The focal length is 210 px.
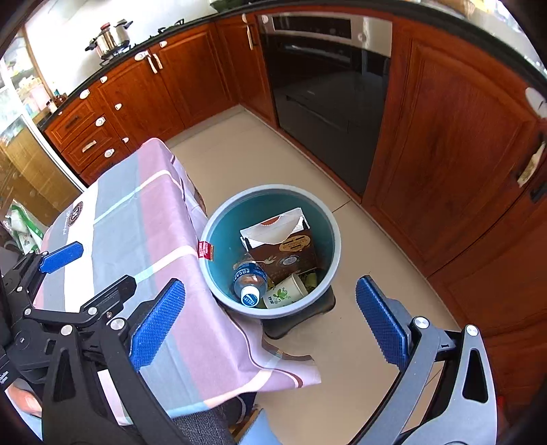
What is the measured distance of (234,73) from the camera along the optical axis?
1.048 meters

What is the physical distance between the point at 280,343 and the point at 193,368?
0.492 meters

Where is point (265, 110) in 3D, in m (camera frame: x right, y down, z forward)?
(-0.030, -0.589, 1.019)

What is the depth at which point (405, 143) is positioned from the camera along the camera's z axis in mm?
403

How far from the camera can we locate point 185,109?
3.729 ft

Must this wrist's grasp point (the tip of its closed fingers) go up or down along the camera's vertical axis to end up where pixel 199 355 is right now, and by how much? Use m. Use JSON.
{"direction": "down", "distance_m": 0.123}

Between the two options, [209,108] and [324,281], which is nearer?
[324,281]

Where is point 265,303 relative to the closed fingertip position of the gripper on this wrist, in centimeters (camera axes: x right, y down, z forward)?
(-1.1, 12.9, 26.9)

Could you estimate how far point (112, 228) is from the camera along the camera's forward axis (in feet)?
1.105

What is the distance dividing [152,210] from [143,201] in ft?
0.139

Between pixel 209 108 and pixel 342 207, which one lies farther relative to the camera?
pixel 209 108

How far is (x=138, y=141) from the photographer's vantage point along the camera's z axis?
1.102 meters

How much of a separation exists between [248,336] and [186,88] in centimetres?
132.9

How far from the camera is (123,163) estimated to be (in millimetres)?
458

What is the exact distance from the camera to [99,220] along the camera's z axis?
359mm

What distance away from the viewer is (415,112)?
0.324m

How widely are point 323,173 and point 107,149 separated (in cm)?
131.2

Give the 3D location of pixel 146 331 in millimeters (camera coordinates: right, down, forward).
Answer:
(-49, 44, 65)

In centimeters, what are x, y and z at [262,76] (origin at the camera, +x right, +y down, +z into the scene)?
(-4.0, -65.9, 80.5)

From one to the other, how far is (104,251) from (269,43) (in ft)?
2.776

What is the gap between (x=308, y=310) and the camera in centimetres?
54.4

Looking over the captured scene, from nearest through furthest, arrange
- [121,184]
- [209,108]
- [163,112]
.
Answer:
[121,184] < [163,112] < [209,108]

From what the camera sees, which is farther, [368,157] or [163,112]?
[163,112]

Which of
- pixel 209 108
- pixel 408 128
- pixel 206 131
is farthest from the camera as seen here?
pixel 206 131

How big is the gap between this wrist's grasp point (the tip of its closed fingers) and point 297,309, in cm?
17.1

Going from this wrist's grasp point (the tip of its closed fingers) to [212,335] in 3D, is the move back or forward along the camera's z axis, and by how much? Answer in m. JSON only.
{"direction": "forward", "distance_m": 0.085}

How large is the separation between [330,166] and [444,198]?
0.488m
